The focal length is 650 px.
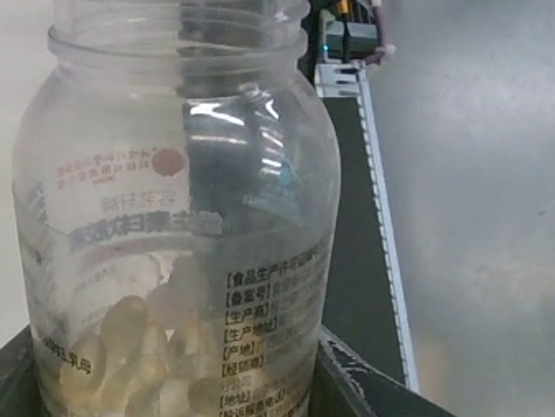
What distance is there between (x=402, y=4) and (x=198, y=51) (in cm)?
54.0

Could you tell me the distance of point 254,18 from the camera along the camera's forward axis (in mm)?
89

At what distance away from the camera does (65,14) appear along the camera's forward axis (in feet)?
0.287

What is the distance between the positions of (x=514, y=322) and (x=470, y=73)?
0.216 metres

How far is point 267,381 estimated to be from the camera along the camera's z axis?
103mm

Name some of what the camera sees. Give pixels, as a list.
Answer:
- clear open bottle [173,231]

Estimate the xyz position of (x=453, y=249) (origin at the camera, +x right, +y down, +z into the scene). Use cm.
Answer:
(13.1, 3.1, 50.7)

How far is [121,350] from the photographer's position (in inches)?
3.69

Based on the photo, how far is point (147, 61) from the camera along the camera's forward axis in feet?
0.282

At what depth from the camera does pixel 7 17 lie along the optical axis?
18.43 inches

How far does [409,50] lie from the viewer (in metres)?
0.571

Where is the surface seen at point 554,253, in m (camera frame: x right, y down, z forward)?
(0.214, 0.036, 0.535)

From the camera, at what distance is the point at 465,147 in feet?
1.800

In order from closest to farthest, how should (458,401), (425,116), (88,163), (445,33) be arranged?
(88,163)
(458,401)
(425,116)
(445,33)

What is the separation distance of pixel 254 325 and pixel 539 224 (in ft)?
1.610

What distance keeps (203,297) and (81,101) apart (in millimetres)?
33

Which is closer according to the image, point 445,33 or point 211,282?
point 211,282

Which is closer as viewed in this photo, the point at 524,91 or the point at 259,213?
the point at 259,213
